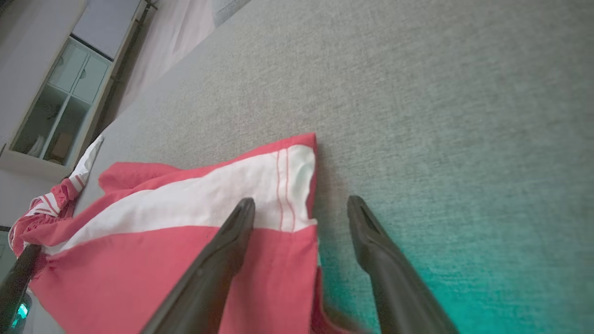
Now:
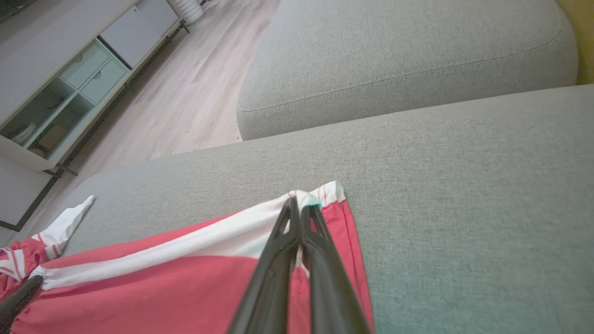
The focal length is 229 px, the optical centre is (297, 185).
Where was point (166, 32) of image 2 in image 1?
[135, 14]
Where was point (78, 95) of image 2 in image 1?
[71, 98]
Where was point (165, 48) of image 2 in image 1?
[139, 33]
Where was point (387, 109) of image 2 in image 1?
out of view
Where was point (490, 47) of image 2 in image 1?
out of view
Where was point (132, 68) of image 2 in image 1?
[114, 59]
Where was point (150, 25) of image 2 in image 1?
[117, 11]
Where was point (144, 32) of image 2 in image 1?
[113, 19]
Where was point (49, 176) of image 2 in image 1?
hidden
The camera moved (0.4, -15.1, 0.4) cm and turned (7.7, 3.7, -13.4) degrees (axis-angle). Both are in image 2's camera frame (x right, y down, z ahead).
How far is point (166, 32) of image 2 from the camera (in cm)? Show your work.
Match in image 1: (135, 14)
Lens distortion: too large to triangulate
Depth by eye ≈ 222.9 cm
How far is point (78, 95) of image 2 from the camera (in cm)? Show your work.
Match in image 1: (71, 98)
Lens distortion: too large to triangulate
Depth by eye ≈ 161.6 cm
